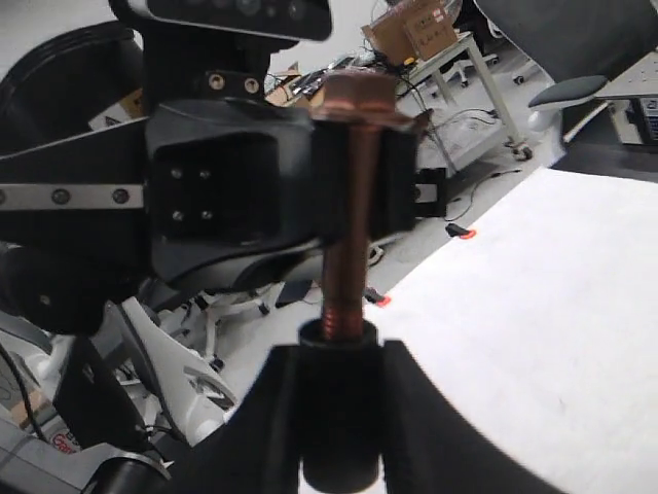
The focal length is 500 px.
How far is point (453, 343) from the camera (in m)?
0.574
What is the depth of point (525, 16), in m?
1.530
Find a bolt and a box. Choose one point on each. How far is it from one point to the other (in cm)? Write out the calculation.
Bolt: pixel (60, 196), depth: about 14.2 cm
Box: pixel (430, 31), depth: about 285.2 cm
Offset across the image: about 126.3 cm
Depth offset = 285.2 - 14.2 = 271.0 cm
Total distance = sqrt(offset across the image^2 + depth offset^2) = sqrt(126.3^2 + 271.0^2) = 299.0 cm
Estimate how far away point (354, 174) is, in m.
0.097
